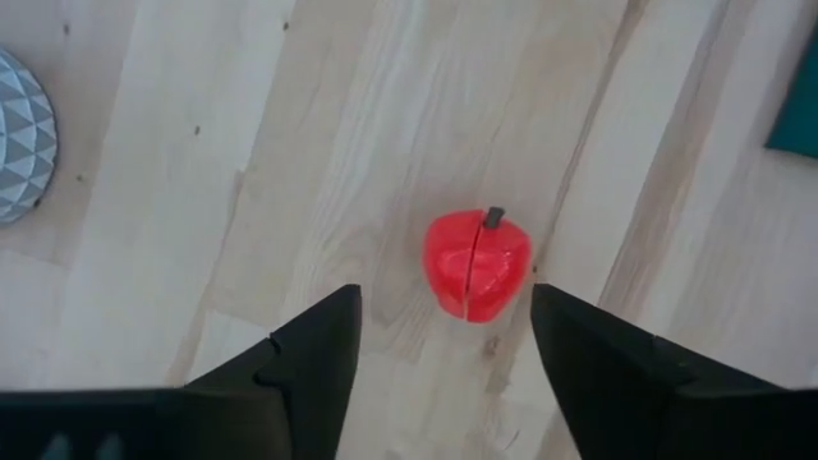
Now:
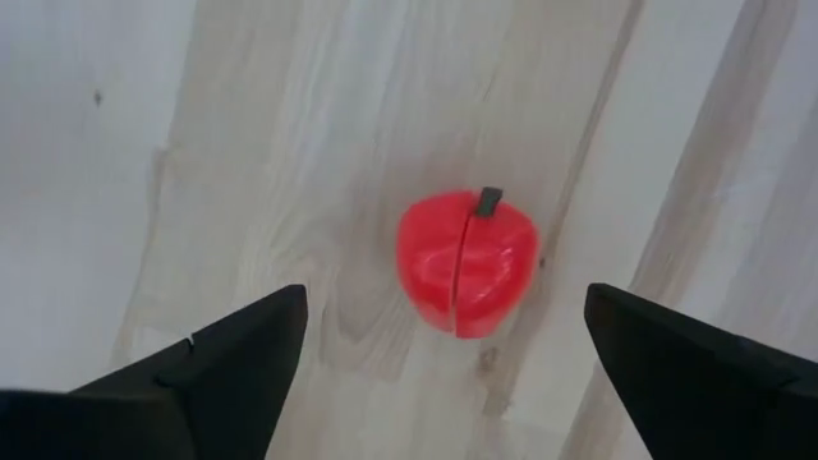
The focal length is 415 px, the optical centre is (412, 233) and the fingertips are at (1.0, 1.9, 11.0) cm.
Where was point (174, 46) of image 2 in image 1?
[257, 93]
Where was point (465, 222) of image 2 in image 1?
[477, 232]
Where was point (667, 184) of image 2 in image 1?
[632, 209]
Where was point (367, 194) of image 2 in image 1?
[399, 210]
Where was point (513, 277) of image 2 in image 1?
[511, 274]
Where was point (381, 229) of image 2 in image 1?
[409, 238]
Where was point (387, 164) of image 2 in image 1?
[416, 187]
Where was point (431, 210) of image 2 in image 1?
[451, 222]
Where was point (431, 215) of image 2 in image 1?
[451, 225]
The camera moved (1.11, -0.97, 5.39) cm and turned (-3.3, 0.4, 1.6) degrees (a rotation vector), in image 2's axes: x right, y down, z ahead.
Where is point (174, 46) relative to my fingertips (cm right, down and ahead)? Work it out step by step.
Match in image 1: (257, 93)
Lens distortion: small
With the camera's turn undone = (257, 93) rotated by (3.3, -0.4, -1.6) degrees = (246, 70)
Disparity in x = 246 - 174 = 72 px
Pixels from centre = 246 - 412 = -166 px
Depth = (focal length * move right - pixels from centre * move ahead) / disparity = (415 * 1.11 - (-166) * 5.39) / 72 = (460.65 - (-894.74)) / 72 = 1355.39 / 72 = 18.8 cm
Right of the camera ≈ -10.9 cm
Down from the camera ≈ -8.6 cm
From the fingertips = (right, down, depth) - fingertips = (-10.9, -8.6, 18.8) - (1.0, 1.9, 11.0) = (-11.9, -10.5, 7.8) cm
Between the fingers? no
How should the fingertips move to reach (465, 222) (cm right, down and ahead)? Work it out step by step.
Match in image 1: (477, 232)
Lens distortion: small
With the camera's turn undone = (477, 232) rotated by (3.3, -0.4, -1.6) degrees = (474, 206)
Disparity in y = 206 - 222 = -16 px
Pixels from centre = 206 - 233 = -27 px
Depth = (focal length * move down - pixels from centre * move ahead) / disparity = (415 * (-0.97) - (-27) * 5.39) / (-16) = (-402.55 - (-145.53)) / (-16) = -257.02 / (-16) = 16.1 cm
Right of the camera = (x - centre x) * depth / focal length = (465 - 412) * 16.1 / 415 = 2.1 cm
Down from the camera = (y - centre y) * depth / focal length = (222 - 233) * 16.1 / 415 = -0.4 cm
From the fingertips = (right, down, depth) - fingertips = (2.1, -0.4, 16.1) - (1.0, 1.9, 11.0) = (1.1, -2.3, 5.1) cm
Between the fingers? no
